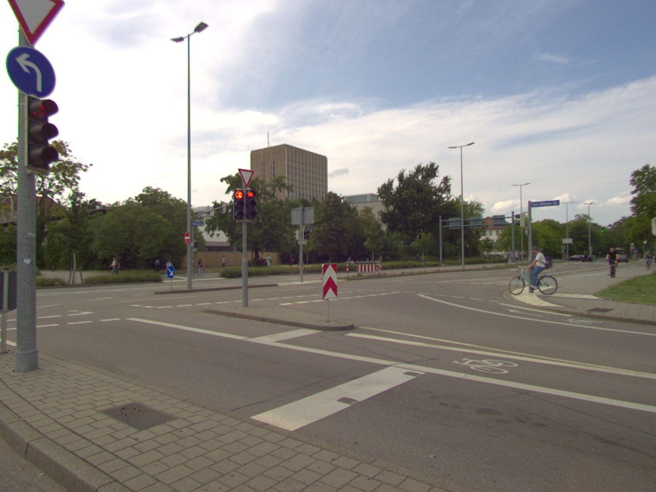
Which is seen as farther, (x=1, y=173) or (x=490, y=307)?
(x=1, y=173)

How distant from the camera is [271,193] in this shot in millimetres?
55098

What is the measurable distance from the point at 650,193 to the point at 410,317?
61.4m

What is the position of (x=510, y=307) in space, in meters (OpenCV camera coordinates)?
(5.71, 1.90, 14.52)

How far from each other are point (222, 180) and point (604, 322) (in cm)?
4898

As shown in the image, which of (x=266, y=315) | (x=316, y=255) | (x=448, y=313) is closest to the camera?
(x=266, y=315)

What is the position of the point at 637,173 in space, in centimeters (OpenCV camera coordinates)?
(4085, -943, 6242)

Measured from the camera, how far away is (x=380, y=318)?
37.9 feet

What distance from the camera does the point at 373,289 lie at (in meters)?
20.5

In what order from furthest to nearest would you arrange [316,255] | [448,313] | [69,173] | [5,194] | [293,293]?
[316,255]
[69,173]
[5,194]
[293,293]
[448,313]

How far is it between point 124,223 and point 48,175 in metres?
19.5

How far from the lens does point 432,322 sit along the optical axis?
11.2 meters

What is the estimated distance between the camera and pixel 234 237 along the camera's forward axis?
56.0m

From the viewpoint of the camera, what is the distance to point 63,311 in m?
12.5

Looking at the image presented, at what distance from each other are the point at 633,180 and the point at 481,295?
57944 millimetres

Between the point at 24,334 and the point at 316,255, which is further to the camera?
the point at 316,255

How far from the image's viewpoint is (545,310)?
1408cm

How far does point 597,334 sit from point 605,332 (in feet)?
1.28

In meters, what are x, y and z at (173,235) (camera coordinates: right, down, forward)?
(-13.60, -0.92, 37.63)

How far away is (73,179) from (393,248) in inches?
2029

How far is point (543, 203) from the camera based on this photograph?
1776 cm

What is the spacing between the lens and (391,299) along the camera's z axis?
51.9 feet
